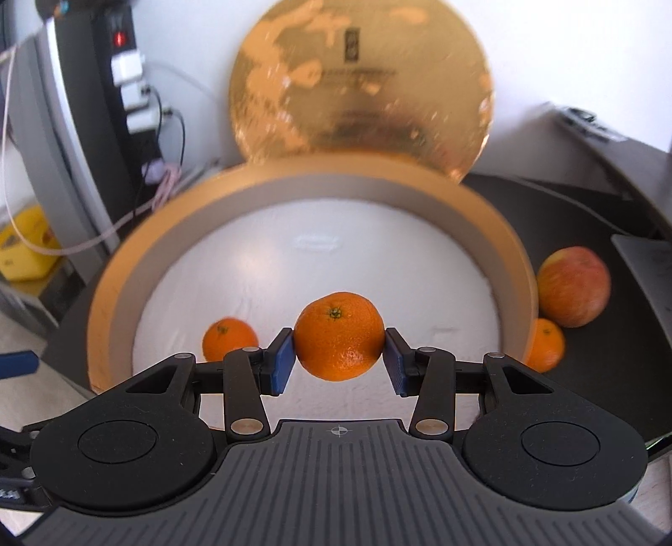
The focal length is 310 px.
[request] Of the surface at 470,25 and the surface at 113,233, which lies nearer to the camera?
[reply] the surface at 470,25
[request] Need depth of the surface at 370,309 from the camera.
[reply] 13.1 cm
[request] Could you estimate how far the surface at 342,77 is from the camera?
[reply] 35.1 cm
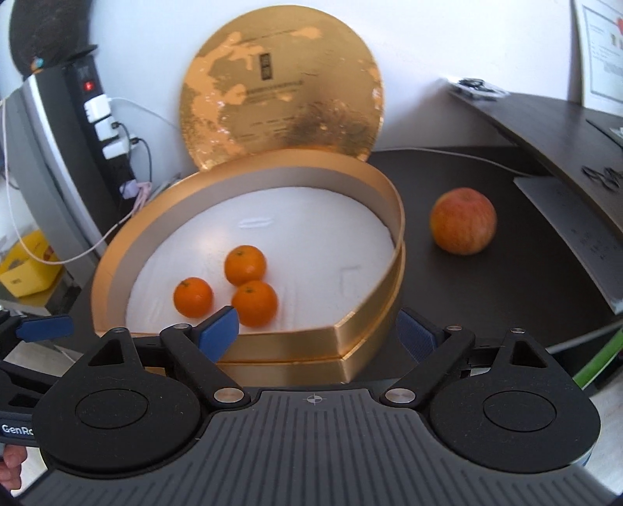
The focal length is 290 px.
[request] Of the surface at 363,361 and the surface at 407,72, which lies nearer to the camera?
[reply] the surface at 363,361
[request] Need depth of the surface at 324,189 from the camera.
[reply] 43.8 cm
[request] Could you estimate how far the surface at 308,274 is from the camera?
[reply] 31.8 cm
